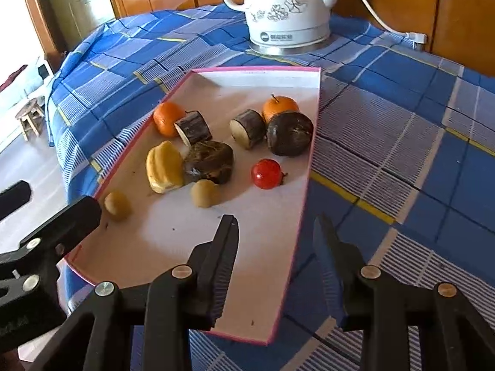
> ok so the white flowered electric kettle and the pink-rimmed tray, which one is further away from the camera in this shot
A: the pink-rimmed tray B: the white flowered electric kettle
B
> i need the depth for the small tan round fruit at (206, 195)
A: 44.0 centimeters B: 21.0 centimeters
B
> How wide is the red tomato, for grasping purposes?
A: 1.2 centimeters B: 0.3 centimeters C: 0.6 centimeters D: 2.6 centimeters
D
